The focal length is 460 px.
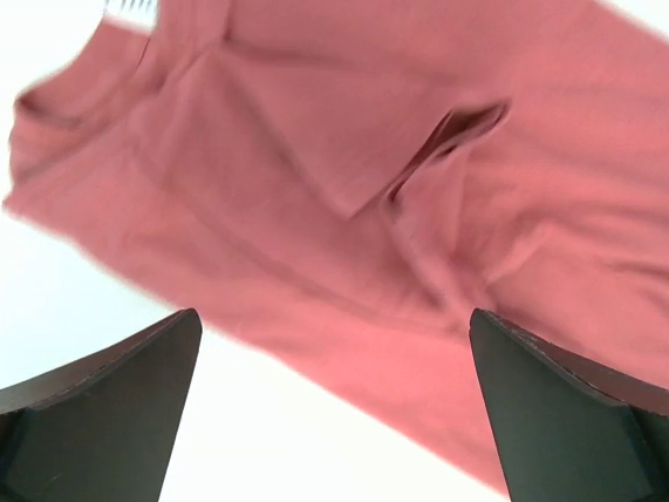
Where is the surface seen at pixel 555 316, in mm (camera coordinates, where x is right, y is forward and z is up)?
(121, 255, -36)

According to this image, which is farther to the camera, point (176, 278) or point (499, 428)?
point (176, 278)

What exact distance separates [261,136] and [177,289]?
4.09 inches

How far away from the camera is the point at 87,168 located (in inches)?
10.59

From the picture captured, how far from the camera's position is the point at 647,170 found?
233 mm

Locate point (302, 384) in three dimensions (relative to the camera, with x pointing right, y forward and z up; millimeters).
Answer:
(-20, 284, -82)

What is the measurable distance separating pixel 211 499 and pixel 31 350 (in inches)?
6.00

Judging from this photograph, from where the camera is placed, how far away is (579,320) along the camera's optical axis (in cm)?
25.4

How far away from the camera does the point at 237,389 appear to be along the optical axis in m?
0.288

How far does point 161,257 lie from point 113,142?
6.9cm

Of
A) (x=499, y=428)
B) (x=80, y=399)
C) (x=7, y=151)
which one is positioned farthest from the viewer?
(x=7, y=151)

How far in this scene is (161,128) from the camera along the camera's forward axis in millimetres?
258

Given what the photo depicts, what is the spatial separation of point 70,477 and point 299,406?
0.705 ft

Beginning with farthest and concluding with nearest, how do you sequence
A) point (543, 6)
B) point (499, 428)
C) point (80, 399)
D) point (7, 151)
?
point (7, 151), point (543, 6), point (499, 428), point (80, 399)

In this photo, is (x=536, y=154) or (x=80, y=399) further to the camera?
(x=536, y=154)

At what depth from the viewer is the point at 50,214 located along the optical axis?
0.908ft

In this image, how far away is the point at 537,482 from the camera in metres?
0.101

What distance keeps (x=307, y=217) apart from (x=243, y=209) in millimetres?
38

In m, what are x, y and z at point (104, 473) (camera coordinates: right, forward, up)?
(-0.046, 0.092, -0.045)

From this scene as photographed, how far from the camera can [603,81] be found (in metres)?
0.227

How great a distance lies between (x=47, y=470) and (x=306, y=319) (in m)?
0.200

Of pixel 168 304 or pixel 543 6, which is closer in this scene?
pixel 543 6

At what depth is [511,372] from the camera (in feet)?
0.383
